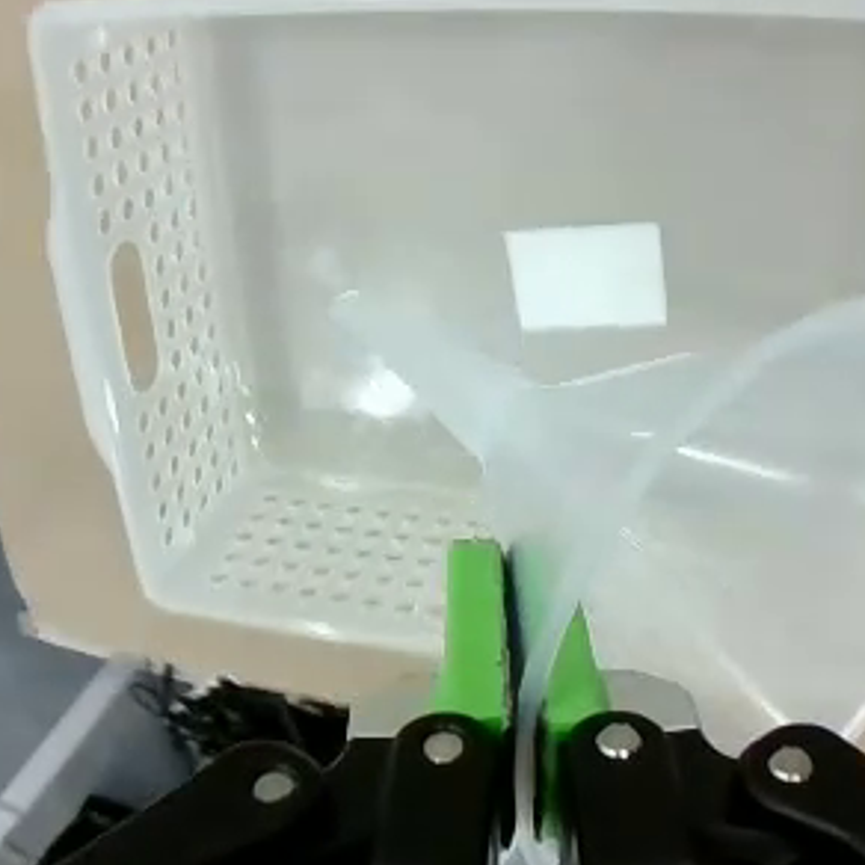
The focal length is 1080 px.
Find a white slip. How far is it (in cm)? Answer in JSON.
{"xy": [588, 274], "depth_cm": 35.4}
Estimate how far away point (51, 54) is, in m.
0.287
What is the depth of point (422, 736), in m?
0.101
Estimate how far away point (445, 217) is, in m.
0.358
